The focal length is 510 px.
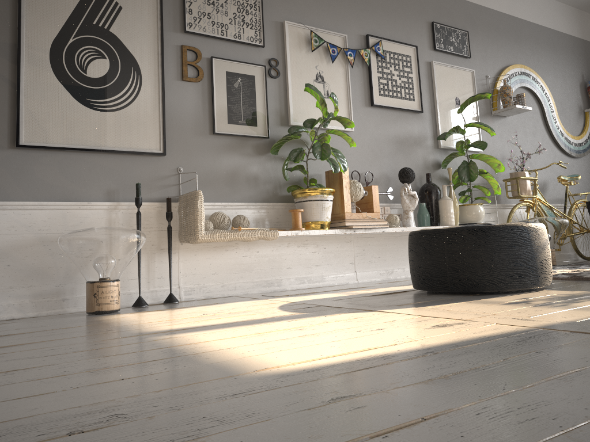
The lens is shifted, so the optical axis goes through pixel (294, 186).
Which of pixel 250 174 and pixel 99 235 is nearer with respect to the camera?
pixel 99 235

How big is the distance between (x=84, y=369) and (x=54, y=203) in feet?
5.64

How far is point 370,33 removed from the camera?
4260 mm

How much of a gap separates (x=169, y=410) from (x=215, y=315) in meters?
1.38

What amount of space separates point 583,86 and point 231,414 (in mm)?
6484

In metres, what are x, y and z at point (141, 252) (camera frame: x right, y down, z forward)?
(-0.90, 0.39, 2.99)

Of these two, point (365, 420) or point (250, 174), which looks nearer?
point (365, 420)

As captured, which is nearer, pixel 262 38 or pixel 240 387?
pixel 240 387

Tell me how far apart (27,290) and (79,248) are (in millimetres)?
475

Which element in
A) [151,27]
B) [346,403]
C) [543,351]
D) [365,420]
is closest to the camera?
[365,420]

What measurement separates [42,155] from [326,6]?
241 cm

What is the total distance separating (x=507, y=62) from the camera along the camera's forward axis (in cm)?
528

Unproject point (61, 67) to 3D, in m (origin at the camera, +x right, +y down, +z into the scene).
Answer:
(-1.31, -0.67, 2.87)

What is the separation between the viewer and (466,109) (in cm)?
477

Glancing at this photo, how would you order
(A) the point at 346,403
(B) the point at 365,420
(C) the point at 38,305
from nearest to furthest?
1. (B) the point at 365,420
2. (A) the point at 346,403
3. (C) the point at 38,305

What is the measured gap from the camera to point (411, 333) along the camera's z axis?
152 cm

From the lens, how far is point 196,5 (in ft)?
11.1

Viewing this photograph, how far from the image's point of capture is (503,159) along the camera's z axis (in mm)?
5015

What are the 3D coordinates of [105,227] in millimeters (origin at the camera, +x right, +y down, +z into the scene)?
(-949, 208, 2556)

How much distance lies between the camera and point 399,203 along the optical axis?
4177mm

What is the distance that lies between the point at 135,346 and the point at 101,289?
1.09 m

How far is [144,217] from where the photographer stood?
3034mm

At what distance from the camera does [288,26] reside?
12.4ft
